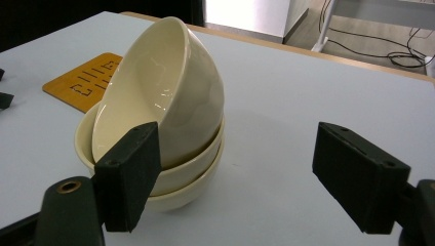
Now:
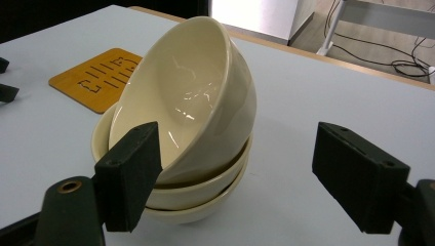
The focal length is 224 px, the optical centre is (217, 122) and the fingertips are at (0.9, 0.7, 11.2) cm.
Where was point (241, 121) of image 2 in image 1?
[207, 111]
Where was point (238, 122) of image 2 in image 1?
[203, 112]
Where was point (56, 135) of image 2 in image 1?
[50, 138]
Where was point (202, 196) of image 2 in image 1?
[175, 182]
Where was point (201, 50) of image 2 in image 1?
[175, 49]
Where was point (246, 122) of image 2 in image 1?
[213, 112]
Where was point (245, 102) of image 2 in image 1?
[209, 94]
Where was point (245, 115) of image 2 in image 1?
[211, 105]
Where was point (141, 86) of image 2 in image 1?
[123, 85]
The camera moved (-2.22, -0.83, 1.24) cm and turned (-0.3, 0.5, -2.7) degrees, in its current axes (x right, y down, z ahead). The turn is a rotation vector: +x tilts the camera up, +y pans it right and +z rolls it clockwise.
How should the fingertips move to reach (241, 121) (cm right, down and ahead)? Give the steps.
In image 1: (207, 111)
Lens distortion: small
With the camera's turn undone = (207, 111) rotated by (0.3, -0.5, 2.7) degrees = (206, 109)
Disparity in x = 206 - 241 = -35 px
Pixels from centre = 206 - 217 = -11 px
Depth = (focal length * move right - pixels from centre * move ahead) / disparity = (224 * (-2.22) - (-11) * 1.24) / (-35) = (-497.28 - (-13.64)) / (-35) = -483.64 / (-35) = 13.8 cm
Right of the camera = (x - centre x) * depth / focal length = (241 - 217) * 13.8 / 224 = 1.5 cm
Down from the camera = (y - centre y) * depth / focal length = (121 - 122) * 13.8 / 224 = -0.1 cm
From the fingertips = (right, down, depth) - fingertips = (1.5, -0.1, 13.8) - (0.9, 0.7, 11.2) = (0.6, -0.8, 2.6) cm
Between the fingers? no
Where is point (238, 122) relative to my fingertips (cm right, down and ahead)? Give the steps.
In image 1: (203, 112)
Lens distortion: small
With the camera's turn undone = (203, 112) rotated by (0.3, -0.5, 2.7) degrees = (202, 110)
Disparity in x = 202 - 238 = -36 px
Pixels from centre = 202 - 217 = -15 px
Depth = (focal length * move right - pixels from centre * move ahead) / disparity = (224 * (-2.22) - (-15) * 1.24) / (-36) = (-497.28 - (-18.6)) / (-36) = -478.68 / (-36) = 13.3 cm
Right of the camera = (x - centre x) * depth / focal length = (238 - 217) * 13.3 / 224 = 1.2 cm
Down from the camera = (y - centre y) * depth / focal length = (122 - 122) * 13.3 / 224 = 0.0 cm
From the fingertips = (right, down, depth) - fingertips = (1.2, 0.0, 13.3) - (0.9, 0.7, 11.2) = (0.3, -0.7, 2.1) cm
Between the fingers? no
